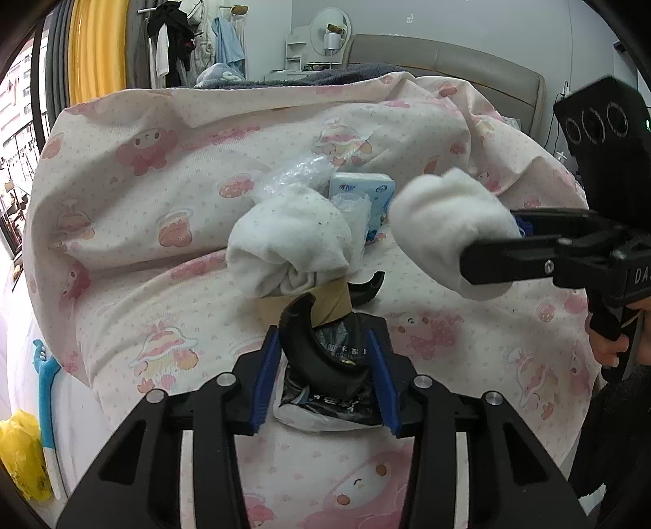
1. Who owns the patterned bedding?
The photo can't tell me who owns the bedding.
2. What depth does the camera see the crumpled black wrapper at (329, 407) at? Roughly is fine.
10 cm.
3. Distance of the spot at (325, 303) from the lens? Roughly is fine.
13 cm.
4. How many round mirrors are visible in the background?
One mirror
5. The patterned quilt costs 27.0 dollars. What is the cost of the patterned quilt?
The patterned quilt costs 27.0 dollars.
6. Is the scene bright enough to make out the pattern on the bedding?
Yes, the scene is well lit and the pattern is clear.
